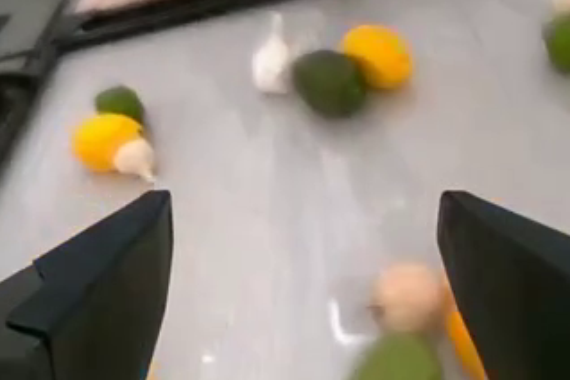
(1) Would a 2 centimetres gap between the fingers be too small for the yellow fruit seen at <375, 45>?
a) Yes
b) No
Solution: a
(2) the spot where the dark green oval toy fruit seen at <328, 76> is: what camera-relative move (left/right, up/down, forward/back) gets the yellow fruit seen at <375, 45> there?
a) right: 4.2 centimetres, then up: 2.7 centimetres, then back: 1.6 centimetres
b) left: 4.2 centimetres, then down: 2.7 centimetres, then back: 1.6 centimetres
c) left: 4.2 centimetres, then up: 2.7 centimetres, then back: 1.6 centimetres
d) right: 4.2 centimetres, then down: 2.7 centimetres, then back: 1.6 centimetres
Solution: b
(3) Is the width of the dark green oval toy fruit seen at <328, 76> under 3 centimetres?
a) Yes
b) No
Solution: b
